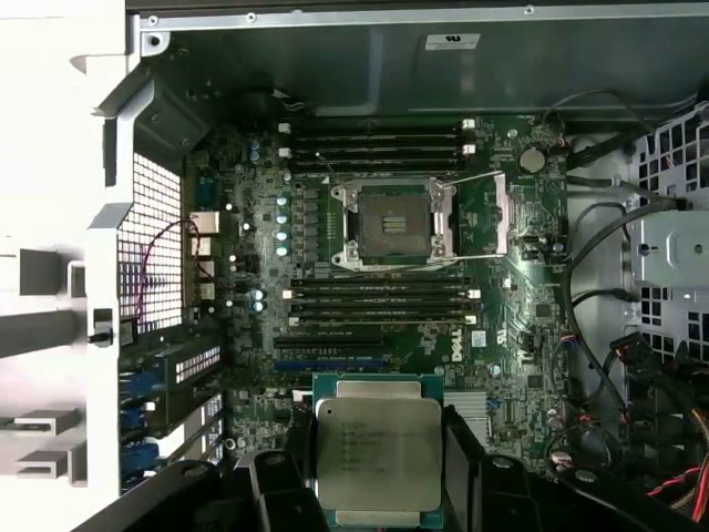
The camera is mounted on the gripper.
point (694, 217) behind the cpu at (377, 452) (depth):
12.7 cm
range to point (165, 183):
30.1 cm
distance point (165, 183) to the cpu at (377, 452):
24.1 cm
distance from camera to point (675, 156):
32.4 cm
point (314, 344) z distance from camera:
36.3 cm
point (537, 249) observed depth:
36.0 cm
